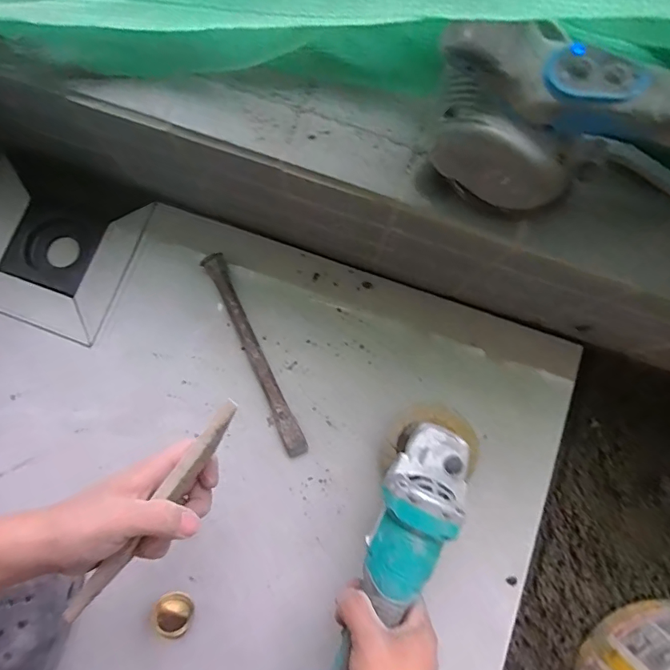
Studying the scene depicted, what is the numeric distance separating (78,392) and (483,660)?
520 millimetres

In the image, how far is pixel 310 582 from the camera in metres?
0.485

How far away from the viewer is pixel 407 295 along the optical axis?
1.792 feet

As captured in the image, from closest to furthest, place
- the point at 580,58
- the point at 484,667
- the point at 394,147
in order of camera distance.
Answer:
the point at 580,58 → the point at 394,147 → the point at 484,667

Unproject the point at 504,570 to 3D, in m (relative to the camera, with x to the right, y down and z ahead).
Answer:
(0.181, 0.251, 0.504)

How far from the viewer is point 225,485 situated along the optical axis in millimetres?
510

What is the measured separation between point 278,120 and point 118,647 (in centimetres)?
53.3

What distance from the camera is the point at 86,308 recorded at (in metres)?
0.531

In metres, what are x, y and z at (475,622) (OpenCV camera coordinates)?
(0.148, 0.304, 0.499)

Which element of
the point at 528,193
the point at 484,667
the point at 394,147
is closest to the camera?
the point at 528,193

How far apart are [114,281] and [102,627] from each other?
373 millimetres

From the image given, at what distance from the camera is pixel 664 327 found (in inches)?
16.68

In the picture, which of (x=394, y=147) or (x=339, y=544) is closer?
(x=394, y=147)

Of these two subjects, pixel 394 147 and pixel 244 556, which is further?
pixel 244 556

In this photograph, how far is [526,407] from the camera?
524 mm

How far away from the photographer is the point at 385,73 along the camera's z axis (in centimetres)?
37.8

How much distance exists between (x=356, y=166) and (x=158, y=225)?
29.2cm

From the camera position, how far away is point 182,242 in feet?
1.785

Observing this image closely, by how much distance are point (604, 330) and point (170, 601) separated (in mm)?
523

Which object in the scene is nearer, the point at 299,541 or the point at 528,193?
the point at 528,193

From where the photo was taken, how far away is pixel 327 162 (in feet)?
1.213

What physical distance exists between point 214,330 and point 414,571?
1.047ft

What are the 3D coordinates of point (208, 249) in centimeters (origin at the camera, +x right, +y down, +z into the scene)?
(-15.2, -10.3, 54.3)
